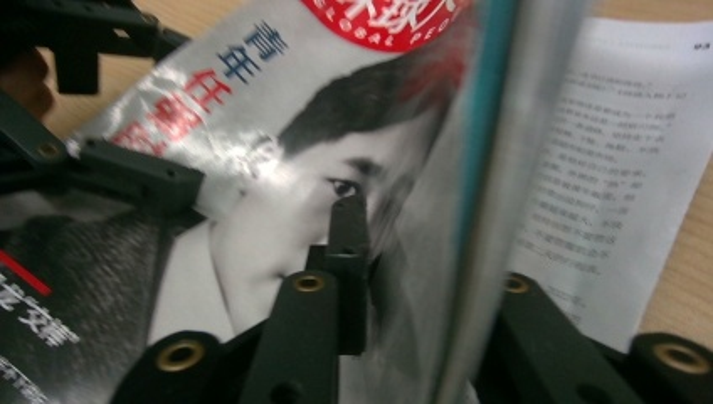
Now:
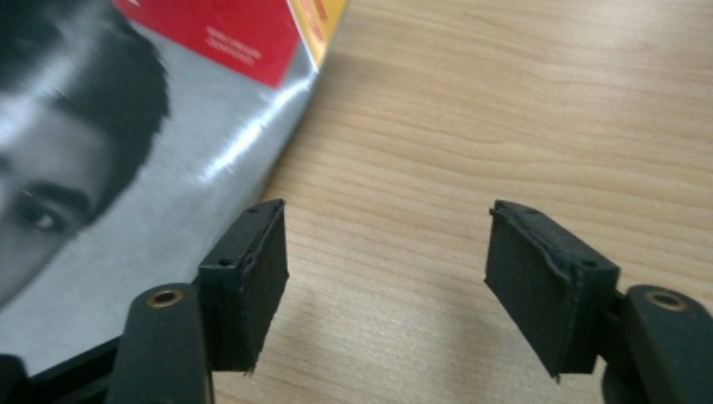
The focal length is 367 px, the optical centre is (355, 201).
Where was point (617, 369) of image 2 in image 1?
on the gripper
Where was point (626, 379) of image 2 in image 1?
on the gripper
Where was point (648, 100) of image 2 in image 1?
out of view
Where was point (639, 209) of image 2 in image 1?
out of view
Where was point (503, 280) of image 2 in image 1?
on the gripper
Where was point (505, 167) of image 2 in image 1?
out of view
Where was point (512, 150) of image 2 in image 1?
out of view
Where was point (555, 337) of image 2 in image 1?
on the gripper
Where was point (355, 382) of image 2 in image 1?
out of view
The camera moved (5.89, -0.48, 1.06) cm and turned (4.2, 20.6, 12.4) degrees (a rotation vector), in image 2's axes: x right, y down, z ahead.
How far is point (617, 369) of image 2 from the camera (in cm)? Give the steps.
Match in image 1: it moves with the camera, so can't triangulate
Depth ≈ 6.2 cm
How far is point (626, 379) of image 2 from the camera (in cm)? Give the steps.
Match in image 1: it moves with the camera, so can't triangulate
Depth ≈ 5.9 cm
